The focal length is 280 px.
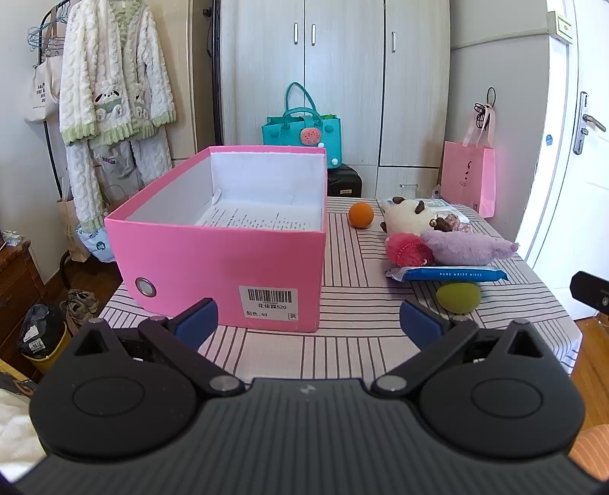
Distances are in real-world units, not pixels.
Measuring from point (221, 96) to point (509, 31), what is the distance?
119.1cm

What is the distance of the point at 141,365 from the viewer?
0.06 m

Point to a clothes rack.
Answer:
[47, 136]

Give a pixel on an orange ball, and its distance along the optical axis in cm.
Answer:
(361,215), 43.1 cm

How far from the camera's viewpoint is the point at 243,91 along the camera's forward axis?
3.506 ft

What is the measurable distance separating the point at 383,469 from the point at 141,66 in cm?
131.9

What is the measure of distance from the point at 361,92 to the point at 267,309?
1141 millimetres

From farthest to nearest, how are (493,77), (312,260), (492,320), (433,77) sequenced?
(433,77), (493,77), (492,320), (312,260)

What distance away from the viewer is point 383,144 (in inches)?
48.94

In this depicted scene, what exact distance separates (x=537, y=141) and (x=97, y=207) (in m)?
1.52

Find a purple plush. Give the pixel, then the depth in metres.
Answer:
(466, 249), 0.262 metres

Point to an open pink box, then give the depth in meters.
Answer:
(224,259), 0.217 meters

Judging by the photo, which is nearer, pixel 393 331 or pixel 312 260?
pixel 312 260

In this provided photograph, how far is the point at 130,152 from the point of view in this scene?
1.17 m

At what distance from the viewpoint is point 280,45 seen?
985 mm

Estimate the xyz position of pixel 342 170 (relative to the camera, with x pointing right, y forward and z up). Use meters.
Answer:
(0.145, 1.126, 0.260)

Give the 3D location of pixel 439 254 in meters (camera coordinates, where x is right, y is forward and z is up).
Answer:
(0.143, 0.281, -0.021)

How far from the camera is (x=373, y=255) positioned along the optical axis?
38.0 centimetres

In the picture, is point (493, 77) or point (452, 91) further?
point (452, 91)

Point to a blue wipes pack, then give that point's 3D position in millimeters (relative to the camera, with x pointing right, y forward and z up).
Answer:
[448,273], at (144, 261, -39)

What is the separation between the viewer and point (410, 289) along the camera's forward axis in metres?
0.32

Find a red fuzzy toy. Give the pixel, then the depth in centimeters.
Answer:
(405, 247), 29.1 centimeters

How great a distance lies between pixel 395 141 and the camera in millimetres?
1238
